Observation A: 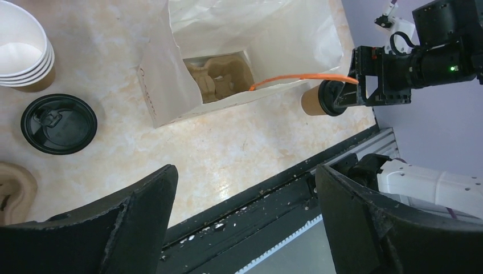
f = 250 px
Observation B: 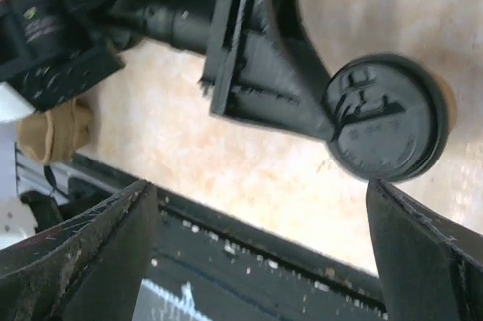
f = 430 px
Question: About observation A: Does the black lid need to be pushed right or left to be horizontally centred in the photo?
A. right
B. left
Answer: A

